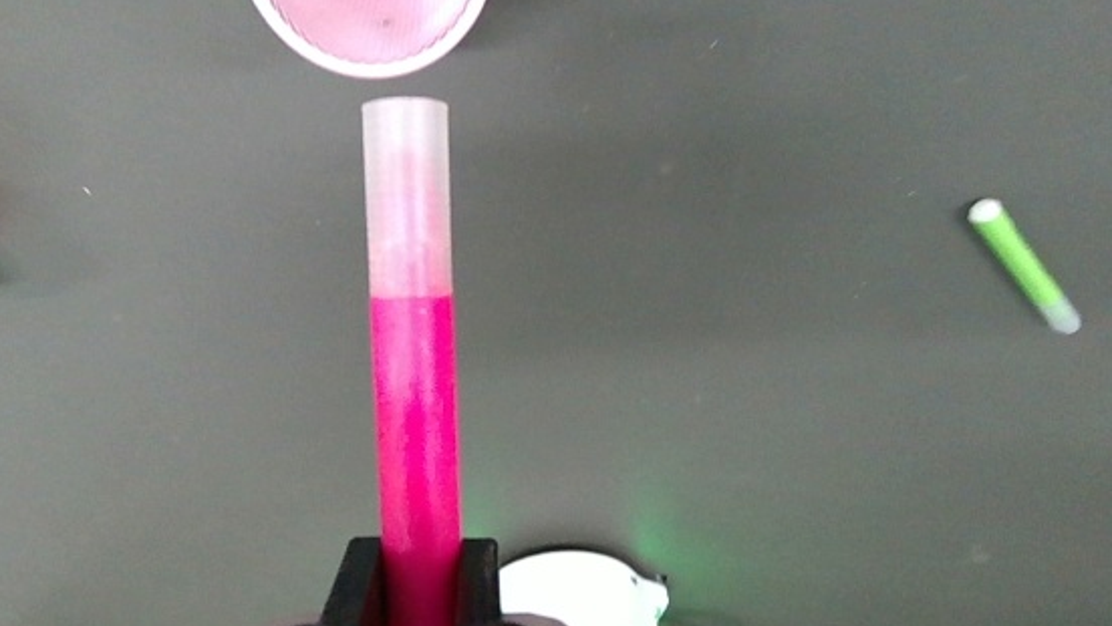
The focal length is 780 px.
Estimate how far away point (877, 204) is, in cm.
45.6
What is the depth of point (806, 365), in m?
0.533
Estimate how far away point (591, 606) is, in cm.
62.3
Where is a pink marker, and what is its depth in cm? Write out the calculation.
Position in the image: (407, 133)
Endpoints: (378, 444), (456, 441)
Span in the image = √((456 - 378)² + (444 - 441)²) = 78 px
True span ≈ 1.5 cm
Distance = focal length · true span / span in the image = 780 · 1.5 / 78 = 15.0 cm
